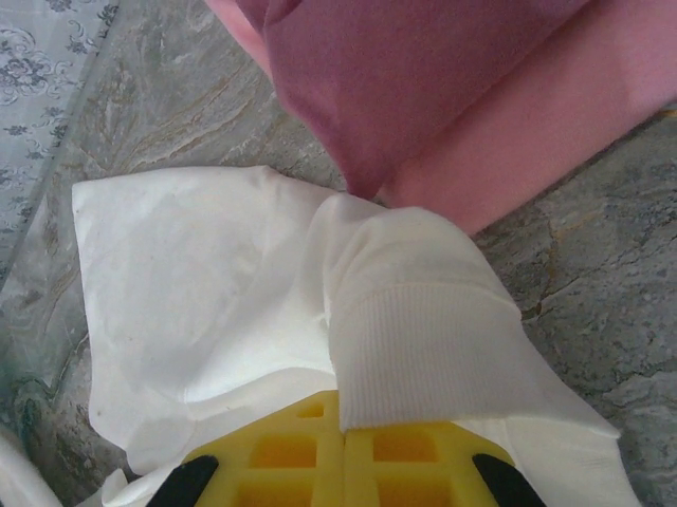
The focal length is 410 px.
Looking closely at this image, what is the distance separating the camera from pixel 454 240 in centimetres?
9.5

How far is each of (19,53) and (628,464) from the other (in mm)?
384

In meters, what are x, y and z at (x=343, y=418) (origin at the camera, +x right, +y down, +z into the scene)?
(0.001, 0.030, 0.074)

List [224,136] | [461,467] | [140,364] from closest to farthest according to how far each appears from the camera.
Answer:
[461,467], [224,136], [140,364]

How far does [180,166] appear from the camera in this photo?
22.4 centimetres

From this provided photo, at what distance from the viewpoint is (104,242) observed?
282mm

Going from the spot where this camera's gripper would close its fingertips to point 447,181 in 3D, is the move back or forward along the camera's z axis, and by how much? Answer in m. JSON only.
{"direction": "forward", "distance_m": 0.027}

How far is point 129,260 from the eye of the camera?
265mm

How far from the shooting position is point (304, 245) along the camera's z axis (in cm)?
16.5

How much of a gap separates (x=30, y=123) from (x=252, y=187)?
0.820 feet

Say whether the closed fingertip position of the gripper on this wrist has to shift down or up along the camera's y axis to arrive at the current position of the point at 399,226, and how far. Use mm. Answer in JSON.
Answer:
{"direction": "up", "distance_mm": 42}

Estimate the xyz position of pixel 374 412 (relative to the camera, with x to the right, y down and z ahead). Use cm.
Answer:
(0.6, 2.8, 7.2)

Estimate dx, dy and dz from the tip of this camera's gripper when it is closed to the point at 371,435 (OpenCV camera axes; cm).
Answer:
(0.4, -0.4, -2.3)

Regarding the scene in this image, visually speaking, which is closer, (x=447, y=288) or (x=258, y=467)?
(x=258, y=467)

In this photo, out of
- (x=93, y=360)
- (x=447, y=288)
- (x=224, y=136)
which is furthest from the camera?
(x=93, y=360)

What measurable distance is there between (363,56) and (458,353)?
0.246 feet

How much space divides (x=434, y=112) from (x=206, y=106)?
0.472 feet

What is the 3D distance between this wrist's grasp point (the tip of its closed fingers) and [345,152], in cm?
6.7

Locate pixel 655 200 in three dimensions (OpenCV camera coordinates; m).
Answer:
(0.082, -0.014, 0.106)

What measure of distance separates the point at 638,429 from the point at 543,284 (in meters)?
0.046

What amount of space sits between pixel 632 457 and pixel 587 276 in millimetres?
53

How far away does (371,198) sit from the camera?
0.127 metres

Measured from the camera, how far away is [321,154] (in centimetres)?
16.8

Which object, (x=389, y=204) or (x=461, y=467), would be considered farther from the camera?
(x=389, y=204)

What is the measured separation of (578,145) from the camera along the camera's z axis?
10.4 cm

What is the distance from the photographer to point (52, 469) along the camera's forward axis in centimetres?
39.4
